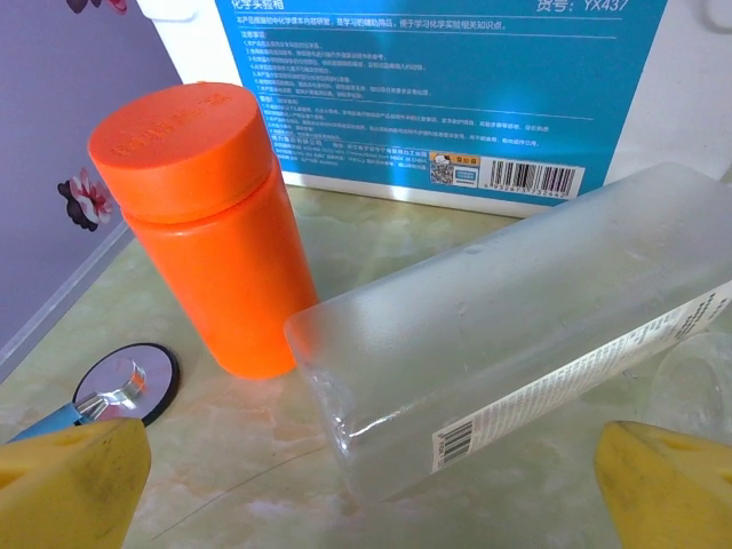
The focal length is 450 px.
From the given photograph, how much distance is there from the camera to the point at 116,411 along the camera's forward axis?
0.18 meters

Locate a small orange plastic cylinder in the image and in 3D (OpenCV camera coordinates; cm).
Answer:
(207, 229), at (-4.6, -1.3, 13.1)

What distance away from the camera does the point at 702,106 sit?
0.17 m

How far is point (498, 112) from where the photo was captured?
0.651 feet

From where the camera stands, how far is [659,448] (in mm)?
75

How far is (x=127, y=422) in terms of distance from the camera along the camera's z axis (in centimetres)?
8.4

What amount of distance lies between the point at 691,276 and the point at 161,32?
25.7 centimetres

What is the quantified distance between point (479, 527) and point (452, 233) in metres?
0.14

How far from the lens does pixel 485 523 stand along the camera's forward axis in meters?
0.15

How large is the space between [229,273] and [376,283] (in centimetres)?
5.0

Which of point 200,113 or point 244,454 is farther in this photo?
point 244,454

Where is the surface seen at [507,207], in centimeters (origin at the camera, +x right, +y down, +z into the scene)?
(7.4, -3.5, 23.5)

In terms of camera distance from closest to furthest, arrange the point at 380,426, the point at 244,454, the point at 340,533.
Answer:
1. the point at 380,426
2. the point at 340,533
3. the point at 244,454

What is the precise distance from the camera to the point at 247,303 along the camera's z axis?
15.6 centimetres

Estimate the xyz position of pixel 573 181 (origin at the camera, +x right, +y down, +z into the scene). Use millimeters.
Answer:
(98, -44, 211)

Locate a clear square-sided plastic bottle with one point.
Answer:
(515, 332)

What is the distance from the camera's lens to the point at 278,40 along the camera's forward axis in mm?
206

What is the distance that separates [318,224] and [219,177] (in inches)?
5.31
